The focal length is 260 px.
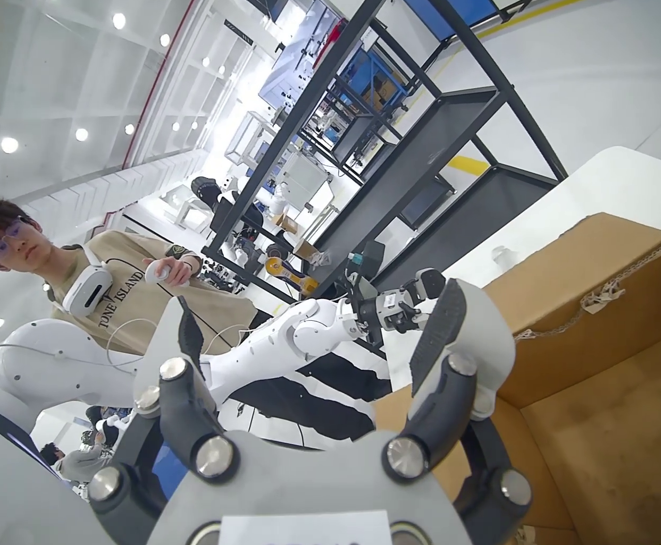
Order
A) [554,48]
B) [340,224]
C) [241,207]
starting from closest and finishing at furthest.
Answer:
[241,207]
[340,224]
[554,48]

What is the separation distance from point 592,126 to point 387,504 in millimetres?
1776

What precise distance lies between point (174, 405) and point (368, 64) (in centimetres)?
365.3

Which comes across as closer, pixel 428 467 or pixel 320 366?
pixel 428 467

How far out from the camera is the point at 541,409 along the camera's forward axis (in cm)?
32.7

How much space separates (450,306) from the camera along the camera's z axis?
3.48 inches

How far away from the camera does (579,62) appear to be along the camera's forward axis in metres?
1.332

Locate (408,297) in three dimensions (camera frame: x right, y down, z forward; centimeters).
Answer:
(13.2, 4.6, 44.1)

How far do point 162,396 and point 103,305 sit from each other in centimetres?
85.2

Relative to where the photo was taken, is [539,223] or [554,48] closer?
[539,223]

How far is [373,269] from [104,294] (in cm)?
75.6

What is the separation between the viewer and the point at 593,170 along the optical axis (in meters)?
0.436

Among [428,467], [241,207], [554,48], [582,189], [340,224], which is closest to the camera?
[428,467]

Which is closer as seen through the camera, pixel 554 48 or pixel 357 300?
pixel 357 300

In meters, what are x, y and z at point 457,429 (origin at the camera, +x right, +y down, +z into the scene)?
(0.031, 0.039, 0.063)

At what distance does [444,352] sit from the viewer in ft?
0.255

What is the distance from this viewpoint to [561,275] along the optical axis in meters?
0.248

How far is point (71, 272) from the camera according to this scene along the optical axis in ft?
2.263

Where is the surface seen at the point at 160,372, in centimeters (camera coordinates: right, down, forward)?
(-5.2, 3.1, 7.7)

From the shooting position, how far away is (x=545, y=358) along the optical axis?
28.2 centimetres

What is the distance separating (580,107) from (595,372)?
1647mm

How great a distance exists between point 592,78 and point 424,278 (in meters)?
1.776

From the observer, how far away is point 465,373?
0.071 metres
